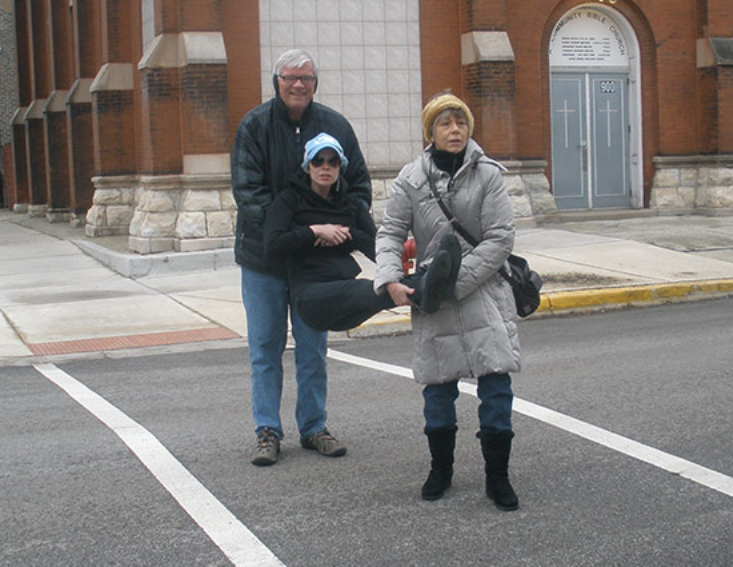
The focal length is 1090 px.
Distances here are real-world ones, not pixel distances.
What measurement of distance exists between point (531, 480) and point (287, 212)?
1.86 meters

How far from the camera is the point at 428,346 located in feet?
16.9

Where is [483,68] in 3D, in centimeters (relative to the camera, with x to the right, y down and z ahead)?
(194, -357, 1820)

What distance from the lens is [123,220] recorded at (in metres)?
21.0

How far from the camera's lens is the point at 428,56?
18.6 meters

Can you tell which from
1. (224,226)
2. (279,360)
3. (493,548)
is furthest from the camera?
(224,226)

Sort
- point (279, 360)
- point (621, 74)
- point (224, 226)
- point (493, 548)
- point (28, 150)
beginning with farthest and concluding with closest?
point (28, 150) > point (621, 74) > point (224, 226) > point (279, 360) > point (493, 548)

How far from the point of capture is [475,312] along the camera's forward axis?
5107 mm

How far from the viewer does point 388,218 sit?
5343 mm

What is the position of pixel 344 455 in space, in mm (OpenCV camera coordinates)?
(-124, 971, 6160)

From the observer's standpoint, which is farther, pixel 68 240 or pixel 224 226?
pixel 68 240

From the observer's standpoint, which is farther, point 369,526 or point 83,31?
point 83,31

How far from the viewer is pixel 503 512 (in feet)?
16.6

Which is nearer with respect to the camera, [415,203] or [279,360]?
[415,203]

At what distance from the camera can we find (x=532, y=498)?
207 inches

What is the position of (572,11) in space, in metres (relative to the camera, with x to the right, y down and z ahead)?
(3.72, -4.91, 19.77)

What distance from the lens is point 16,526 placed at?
16.6 ft

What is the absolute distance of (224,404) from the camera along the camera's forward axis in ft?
25.1

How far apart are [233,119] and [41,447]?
11626mm

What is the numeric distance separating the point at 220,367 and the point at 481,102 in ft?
33.8

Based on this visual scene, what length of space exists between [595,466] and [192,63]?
1225 centimetres

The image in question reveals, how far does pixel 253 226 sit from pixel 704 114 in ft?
53.0

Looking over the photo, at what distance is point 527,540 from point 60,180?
988 inches
